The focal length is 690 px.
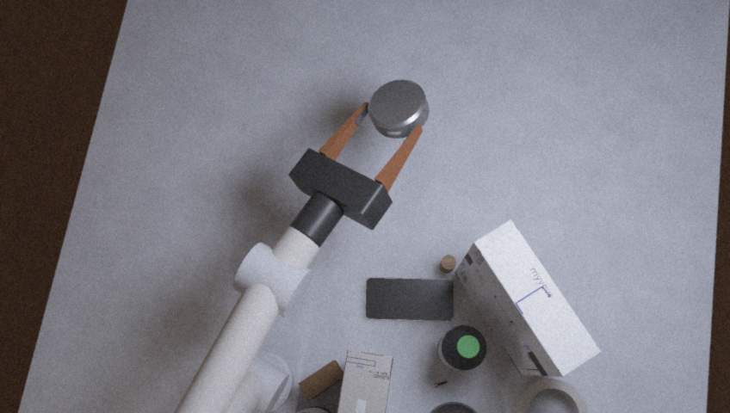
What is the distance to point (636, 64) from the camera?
1.211m

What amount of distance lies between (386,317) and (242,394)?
0.932 ft

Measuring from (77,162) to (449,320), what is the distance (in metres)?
1.489

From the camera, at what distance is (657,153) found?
3.848ft

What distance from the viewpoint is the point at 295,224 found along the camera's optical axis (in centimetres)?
92.7

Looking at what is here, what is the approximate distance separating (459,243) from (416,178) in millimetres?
134

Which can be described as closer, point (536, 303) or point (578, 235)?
point (536, 303)

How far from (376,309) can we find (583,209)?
384 mm

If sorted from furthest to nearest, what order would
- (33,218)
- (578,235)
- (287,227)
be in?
(33,218) > (578,235) > (287,227)

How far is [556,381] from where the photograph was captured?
3.444 feet

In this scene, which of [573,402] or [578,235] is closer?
[573,402]

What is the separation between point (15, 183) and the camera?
7.003 feet

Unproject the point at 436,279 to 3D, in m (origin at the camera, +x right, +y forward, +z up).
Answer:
(0.118, 1.132, -0.119)

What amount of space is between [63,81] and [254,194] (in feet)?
4.380

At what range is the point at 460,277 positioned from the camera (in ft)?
3.637

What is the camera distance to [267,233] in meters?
1.170

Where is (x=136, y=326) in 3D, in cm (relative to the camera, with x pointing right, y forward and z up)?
(-37.9, 114.3, -19.9)

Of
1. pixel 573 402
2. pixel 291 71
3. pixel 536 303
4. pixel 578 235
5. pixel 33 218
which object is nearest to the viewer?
pixel 536 303

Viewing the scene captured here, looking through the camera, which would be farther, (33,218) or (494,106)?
(33,218)

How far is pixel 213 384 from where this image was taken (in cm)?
81.9

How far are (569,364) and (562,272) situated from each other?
330 millimetres

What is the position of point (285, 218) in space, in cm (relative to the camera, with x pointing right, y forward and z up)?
(-13.6, 117.5, -2.0)

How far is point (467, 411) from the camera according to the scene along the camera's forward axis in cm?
107.5
